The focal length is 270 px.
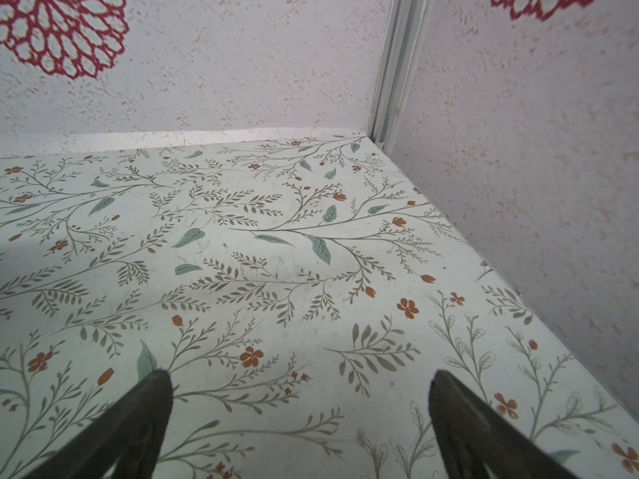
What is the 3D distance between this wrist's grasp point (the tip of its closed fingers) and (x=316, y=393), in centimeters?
8.6

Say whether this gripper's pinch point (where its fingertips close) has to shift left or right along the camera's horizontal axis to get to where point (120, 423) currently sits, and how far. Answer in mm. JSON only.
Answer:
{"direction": "left", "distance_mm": 46}

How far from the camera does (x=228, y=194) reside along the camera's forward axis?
1.028ft

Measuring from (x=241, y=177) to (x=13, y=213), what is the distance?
24.0 centimetres

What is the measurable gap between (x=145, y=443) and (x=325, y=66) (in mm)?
472

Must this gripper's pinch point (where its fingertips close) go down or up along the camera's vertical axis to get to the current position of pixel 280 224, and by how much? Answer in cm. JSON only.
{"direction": "up", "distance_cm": 6.5}

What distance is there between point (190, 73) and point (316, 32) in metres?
0.194

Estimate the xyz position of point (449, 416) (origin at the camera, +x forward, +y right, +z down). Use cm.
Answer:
(8.8, 4.0, 5.2)

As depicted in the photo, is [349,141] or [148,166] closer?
[148,166]

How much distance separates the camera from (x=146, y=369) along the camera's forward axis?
0.168 meters

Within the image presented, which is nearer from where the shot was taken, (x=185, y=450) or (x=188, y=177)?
(x=185, y=450)

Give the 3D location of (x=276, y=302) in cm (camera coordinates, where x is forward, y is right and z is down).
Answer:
(21.4, -3.6, 4.7)

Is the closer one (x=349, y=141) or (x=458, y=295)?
(x=458, y=295)

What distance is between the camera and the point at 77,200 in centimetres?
28.2

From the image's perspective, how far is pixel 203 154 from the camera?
373mm

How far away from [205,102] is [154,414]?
427 mm

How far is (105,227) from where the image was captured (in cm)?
25.5

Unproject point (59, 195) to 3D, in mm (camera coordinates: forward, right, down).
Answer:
(286, -299, -47)

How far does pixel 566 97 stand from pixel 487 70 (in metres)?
0.095

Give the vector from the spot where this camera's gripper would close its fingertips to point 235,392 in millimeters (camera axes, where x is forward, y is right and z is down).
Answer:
(69, -47, 40)

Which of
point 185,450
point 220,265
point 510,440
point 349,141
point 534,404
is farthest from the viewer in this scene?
point 349,141

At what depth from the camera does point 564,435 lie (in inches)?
6.77

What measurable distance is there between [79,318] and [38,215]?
0.519ft

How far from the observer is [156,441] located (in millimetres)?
84

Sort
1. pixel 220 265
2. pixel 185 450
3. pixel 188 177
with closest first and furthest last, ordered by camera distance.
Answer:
1. pixel 185 450
2. pixel 220 265
3. pixel 188 177

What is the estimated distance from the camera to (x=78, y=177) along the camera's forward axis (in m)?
0.313

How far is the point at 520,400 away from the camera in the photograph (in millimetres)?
183
